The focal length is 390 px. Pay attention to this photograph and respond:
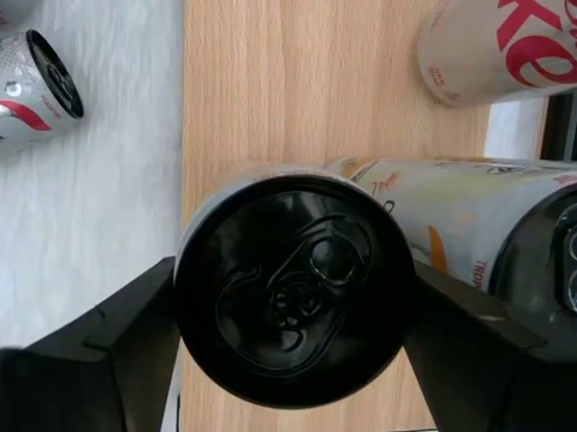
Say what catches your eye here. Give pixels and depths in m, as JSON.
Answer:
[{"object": "black-topped can", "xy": [293, 289], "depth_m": 0.093}]

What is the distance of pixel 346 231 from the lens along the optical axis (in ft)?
0.31

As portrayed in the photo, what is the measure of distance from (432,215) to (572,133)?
269 millimetres

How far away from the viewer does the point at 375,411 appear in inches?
11.29

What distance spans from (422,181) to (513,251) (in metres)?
0.06

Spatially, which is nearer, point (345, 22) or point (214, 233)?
point (214, 233)

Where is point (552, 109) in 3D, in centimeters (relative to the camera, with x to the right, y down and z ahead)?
(20.9, -8.5, 33.2)

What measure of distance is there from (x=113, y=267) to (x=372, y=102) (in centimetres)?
21.2

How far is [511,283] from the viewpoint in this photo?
104mm

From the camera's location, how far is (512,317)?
7.5 centimetres

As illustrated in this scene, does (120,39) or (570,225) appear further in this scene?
(120,39)

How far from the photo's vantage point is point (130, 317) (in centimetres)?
6.8

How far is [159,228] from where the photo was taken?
0.28 meters

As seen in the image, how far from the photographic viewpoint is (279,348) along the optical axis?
93 millimetres

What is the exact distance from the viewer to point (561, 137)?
0.33 metres

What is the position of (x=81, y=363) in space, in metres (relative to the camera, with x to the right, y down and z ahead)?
(-0.029, 0.021, 0.052)

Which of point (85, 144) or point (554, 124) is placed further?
point (554, 124)

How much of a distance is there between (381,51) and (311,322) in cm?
20.5
